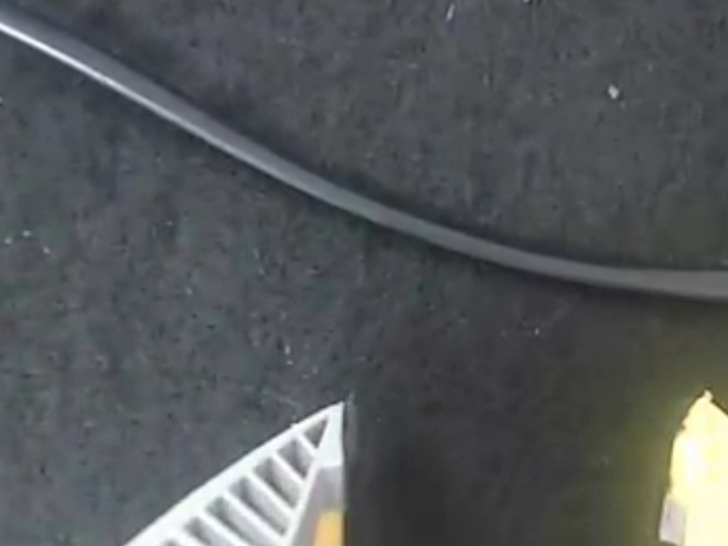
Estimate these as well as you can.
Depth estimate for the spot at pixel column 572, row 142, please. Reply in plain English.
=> From the lens, the spot at pixel column 572, row 142 is about 13 cm away.
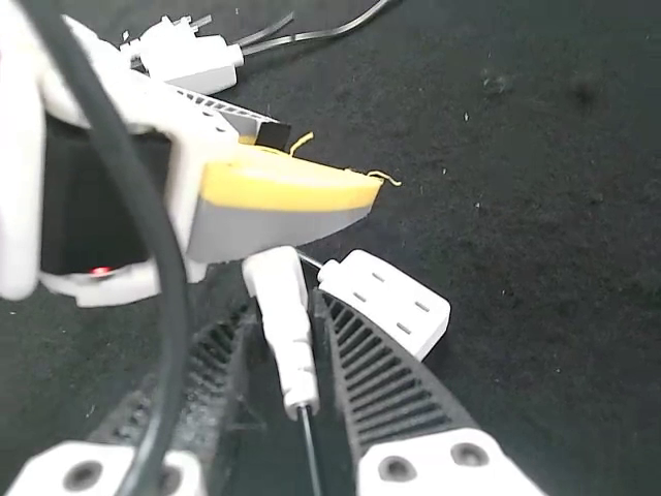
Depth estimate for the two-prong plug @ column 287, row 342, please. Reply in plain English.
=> From the lens, the two-prong plug @ column 287, row 342 is about 11 cm away.
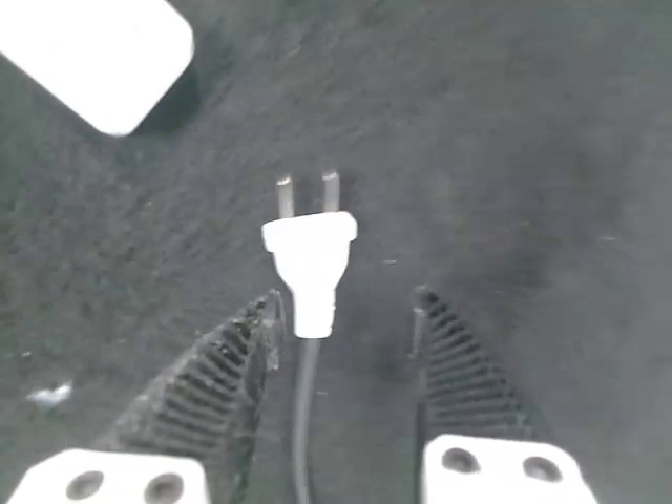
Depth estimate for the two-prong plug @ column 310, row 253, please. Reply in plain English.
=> From the lens, the two-prong plug @ column 310, row 253 is about 14 cm away.
